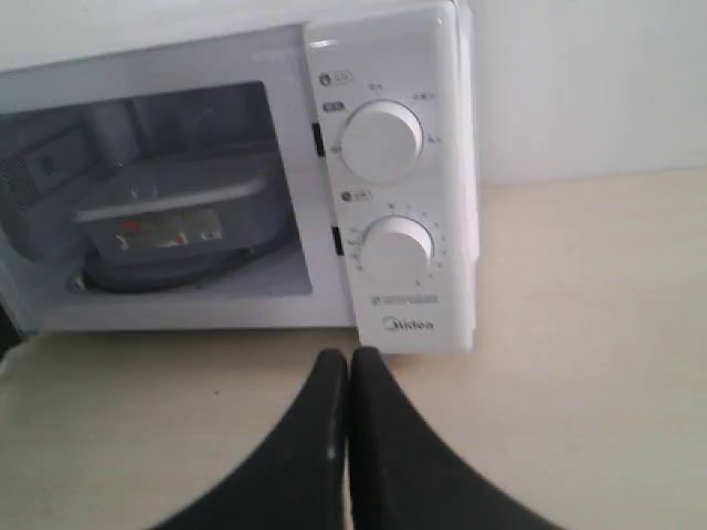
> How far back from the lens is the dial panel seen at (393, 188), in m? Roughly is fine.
0.33
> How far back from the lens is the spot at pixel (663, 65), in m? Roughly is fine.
0.56
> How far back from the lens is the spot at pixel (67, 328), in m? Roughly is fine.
0.50
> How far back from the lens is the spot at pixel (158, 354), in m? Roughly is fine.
0.48
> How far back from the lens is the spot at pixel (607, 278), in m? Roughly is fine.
0.47
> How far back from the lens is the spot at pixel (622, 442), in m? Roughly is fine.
0.32
